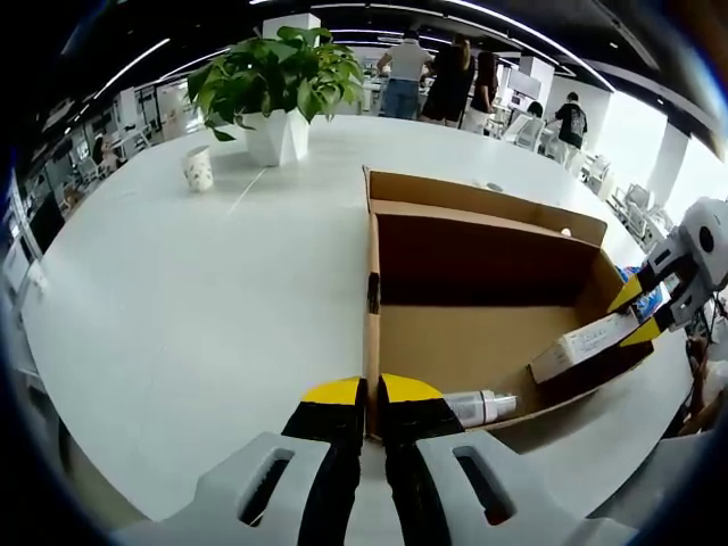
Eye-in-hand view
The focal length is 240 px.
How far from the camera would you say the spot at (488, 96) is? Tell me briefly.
Along the camera's viewing axis, the spot at (488, 96) is 201.7 cm out.
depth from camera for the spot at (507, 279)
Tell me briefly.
Looking through the camera, the spot at (507, 279) is about 22.5 cm away.
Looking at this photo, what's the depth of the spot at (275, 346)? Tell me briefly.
The estimated depth of the spot at (275, 346) from the camera is 20.1 cm.
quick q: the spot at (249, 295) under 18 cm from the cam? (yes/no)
No.
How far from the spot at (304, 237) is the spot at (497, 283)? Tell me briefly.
The 3D distance between the spot at (497, 283) and the spot at (304, 237) comes to 24.2 cm.
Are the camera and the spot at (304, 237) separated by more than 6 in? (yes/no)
Yes.
